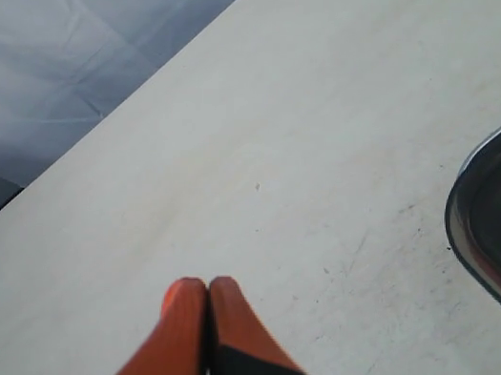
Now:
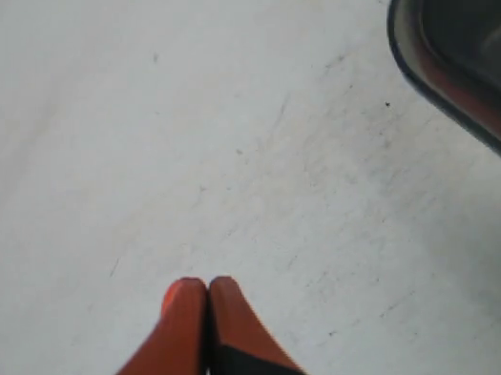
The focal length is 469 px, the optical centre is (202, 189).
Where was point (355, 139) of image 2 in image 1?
[423, 273]
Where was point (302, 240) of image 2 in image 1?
[378, 352]
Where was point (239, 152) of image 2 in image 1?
[325, 271]
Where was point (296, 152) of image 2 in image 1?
[374, 277]
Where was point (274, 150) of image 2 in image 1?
[355, 273]
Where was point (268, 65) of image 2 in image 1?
[351, 204]
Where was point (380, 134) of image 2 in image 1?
[443, 271]
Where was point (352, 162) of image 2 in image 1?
[421, 292]
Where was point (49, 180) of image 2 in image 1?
[163, 276]
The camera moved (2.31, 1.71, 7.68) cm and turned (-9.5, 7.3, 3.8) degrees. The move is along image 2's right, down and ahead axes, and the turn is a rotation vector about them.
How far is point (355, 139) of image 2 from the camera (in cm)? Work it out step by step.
In image 1: (423, 273)
Lens distortion: small
Corrected for the turn = (423, 273) rotated by (9.5, -7.3, -3.8) degrees = (354, 180)
Disparity in y = 180 - 139 = 41 px
Pixels from centre = 180 - 189 = -9 px
Depth = (focal length * move down - pixels from centre * move ahead) / disparity = (469 * 1.71 - (-9) * 7.68) / 41 = (801.99 - (-69.12)) / 41 = 871.11 / 41 = 21.2 cm
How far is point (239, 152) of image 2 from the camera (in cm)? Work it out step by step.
In image 1: (325, 271)
Lens distortion: small
Corrected for the turn = (325, 271) rotated by (9.5, -7.3, -3.8) degrees = (264, 185)
Disparity in y = 185 - 152 = 33 px
Pixels from centre = 185 - 189 = -4 px
Depth = (focal length * move down - pixels from centre * move ahead) / disparity = (469 * 1.71 - (-4) * 7.68) / 33 = (801.99 - (-30.72)) / 33 = 832.71 / 33 = 25.2 cm
